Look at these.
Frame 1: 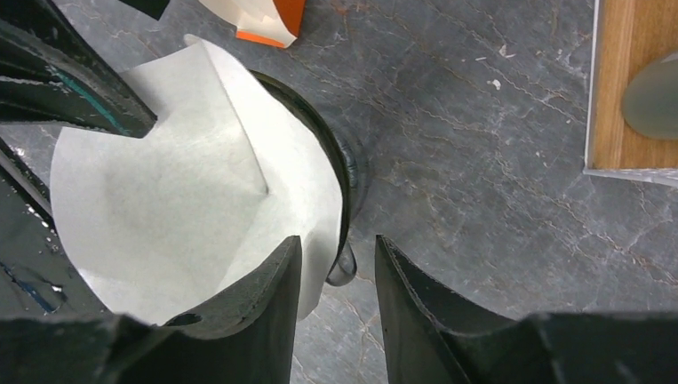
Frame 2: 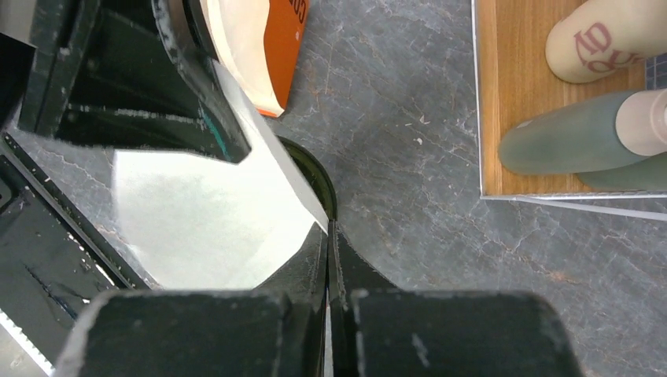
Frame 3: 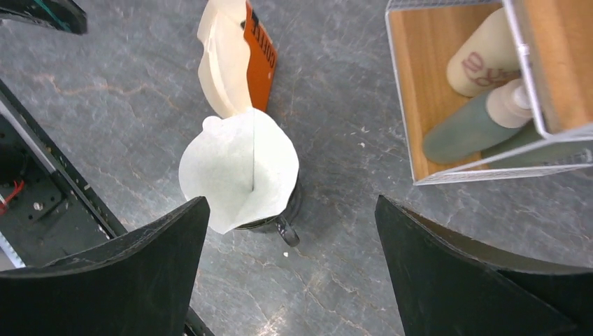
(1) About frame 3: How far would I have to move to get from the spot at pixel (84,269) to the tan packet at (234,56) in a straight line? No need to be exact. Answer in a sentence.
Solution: The distance from the spot at pixel (84,269) to the tan packet at (234,56) is 39 cm.
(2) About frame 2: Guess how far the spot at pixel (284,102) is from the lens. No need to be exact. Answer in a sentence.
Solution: The spot at pixel (284,102) has a depth from the camera of 38 cm.
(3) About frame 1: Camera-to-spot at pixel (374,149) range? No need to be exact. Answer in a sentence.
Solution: The camera is separated from the spot at pixel (374,149) by 31 cm.
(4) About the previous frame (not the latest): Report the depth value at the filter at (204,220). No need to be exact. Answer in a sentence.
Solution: Along the camera's viewing axis, the filter at (204,220) is 16 cm out.
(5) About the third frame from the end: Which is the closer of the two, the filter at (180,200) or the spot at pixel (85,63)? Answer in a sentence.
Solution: Weighing the filter at (180,200) against the spot at pixel (85,63) for camera distance, the nearer is the spot at pixel (85,63).
